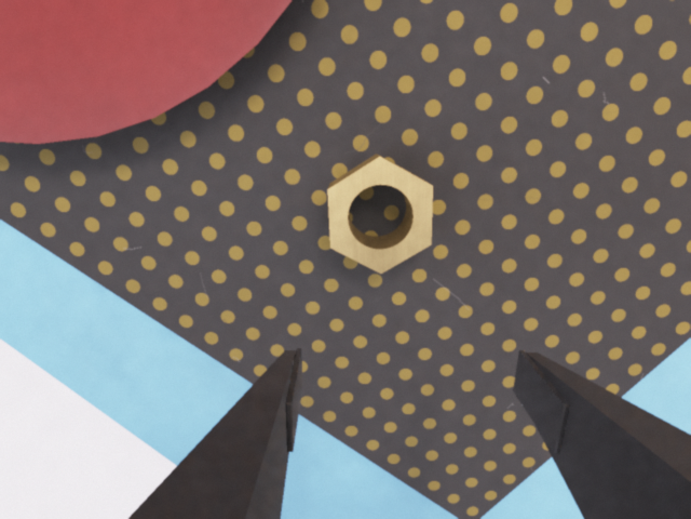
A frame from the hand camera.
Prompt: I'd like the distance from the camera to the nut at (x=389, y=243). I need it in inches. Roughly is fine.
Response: 6 inches

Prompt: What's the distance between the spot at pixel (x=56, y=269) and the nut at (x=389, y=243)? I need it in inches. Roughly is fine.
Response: 6 inches

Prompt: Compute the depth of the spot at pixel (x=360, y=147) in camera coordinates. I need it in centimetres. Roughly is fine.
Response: 16 centimetres

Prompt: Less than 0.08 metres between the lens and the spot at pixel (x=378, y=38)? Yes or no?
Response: no

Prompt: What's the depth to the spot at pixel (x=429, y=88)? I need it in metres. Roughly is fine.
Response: 0.16 metres

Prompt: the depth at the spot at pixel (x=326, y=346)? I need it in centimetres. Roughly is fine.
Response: 19 centimetres

